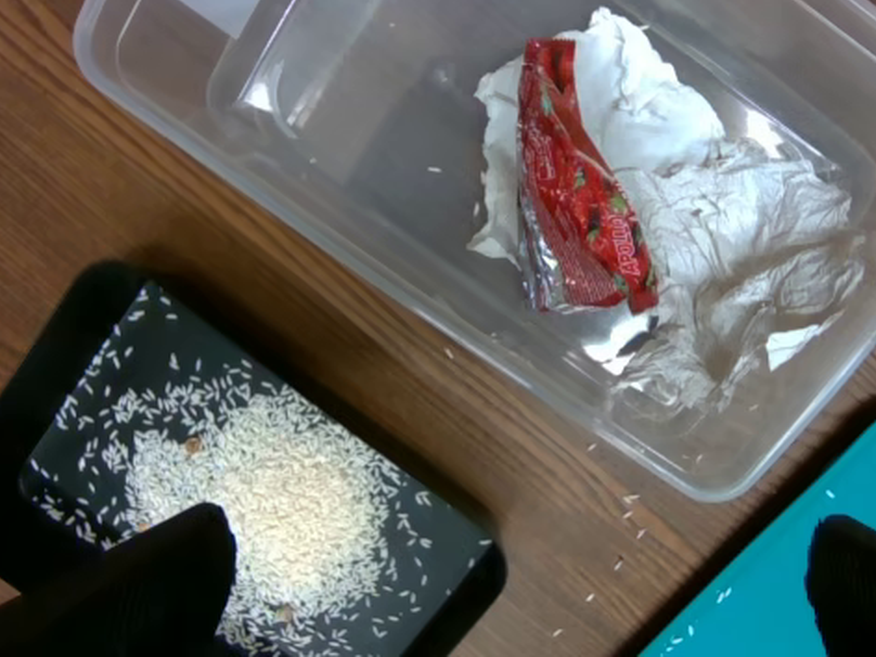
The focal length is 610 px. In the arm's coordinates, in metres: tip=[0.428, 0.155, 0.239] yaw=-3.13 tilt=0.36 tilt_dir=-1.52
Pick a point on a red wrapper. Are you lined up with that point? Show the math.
Red wrapper: pixel (589, 268)
Going straight down, the gripper lands at: (526, 360)
Error right in the picture ≈ 0.028 m
Error up in the picture ≈ 0.042 m
Picture right, in the arm's axes = (cos(yaw), sin(yaw)) = (cos(-3.13), sin(-3.13)) = (-1.000, -0.012)
Picture up, in the arm's axes = (-sin(yaw), cos(yaw)) = (0.012, -1.000)
Move = error right × picture right + error up × picture up = 0.028 × (-1.000, -0.012) + 0.042 × (0.012, -1.000) = (-0.027, -0.042) m
Goal = tip + move = (0.428, 0.155) + (-0.027, -0.042) = (0.401, 0.113) m
Distance to move = √((-0.027)² + (-0.042)²) = 0.050 m
Lined up (within 0.02 m)? 0.050 ≥ 0.02, so no
